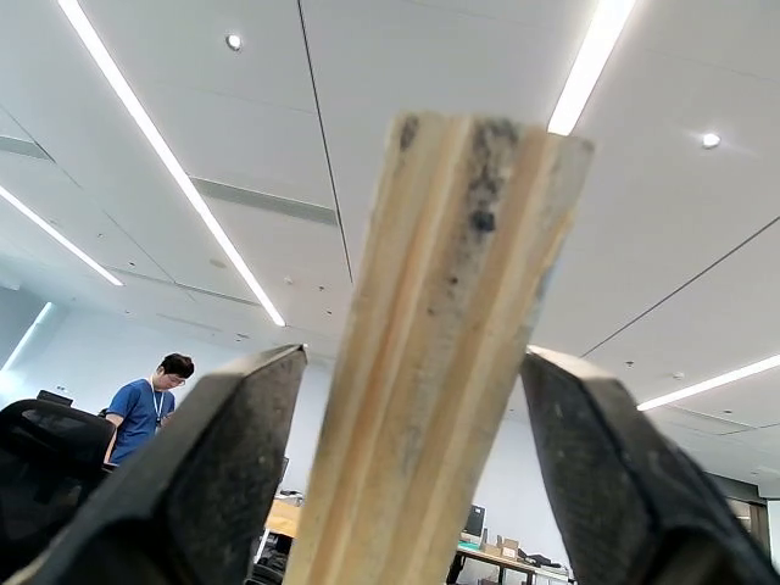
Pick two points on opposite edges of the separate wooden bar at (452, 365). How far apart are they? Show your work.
Actual span ≈ 4.0 cm
Endpoints: (344, 340), (515, 380)
Span in pixels = √((515 − 344)² + (380 − 340)²) = 176 px
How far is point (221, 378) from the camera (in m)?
0.071
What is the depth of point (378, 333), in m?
0.084
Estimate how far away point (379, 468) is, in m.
0.087
